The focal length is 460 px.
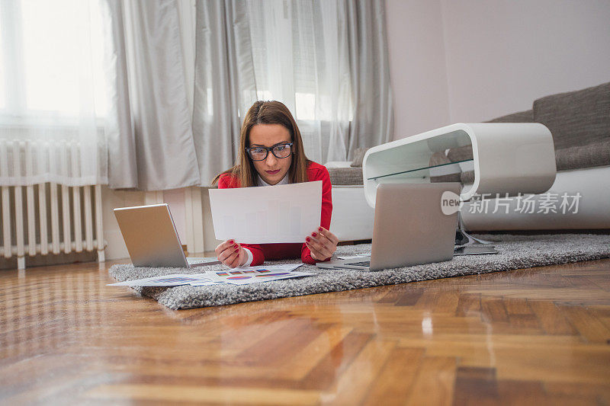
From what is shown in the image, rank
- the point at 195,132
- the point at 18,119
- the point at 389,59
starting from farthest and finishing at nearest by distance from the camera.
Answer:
1. the point at 389,59
2. the point at 195,132
3. the point at 18,119

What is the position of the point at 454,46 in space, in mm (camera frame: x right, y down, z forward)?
(1399, -1474, 4316)

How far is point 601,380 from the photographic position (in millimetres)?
481

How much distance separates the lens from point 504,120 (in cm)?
309

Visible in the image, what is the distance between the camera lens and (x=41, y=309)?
3.80 feet

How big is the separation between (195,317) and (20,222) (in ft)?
7.36

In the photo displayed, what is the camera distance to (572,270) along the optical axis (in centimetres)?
128

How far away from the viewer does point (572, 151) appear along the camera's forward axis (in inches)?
87.2

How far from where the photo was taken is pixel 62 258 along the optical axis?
2.92 m

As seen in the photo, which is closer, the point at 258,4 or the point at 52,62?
the point at 52,62

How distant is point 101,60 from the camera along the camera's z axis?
2.96 metres

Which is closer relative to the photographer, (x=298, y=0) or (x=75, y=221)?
(x=75, y=221)

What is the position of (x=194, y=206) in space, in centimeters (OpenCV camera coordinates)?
(-80, 2, 332)

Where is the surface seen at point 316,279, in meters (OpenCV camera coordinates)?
(0.03, 0.19, 1.17)

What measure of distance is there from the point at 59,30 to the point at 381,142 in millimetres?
2469

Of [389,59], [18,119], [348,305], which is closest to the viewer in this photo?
[348,305]

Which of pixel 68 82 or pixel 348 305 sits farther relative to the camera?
pixel 68 82

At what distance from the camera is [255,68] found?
11.4 ft

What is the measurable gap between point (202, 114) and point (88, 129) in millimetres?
753

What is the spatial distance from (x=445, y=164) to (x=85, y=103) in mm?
2194

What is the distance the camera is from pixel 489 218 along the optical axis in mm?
2641

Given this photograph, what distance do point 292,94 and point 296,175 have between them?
214cm

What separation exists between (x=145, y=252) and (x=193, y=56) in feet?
6.60
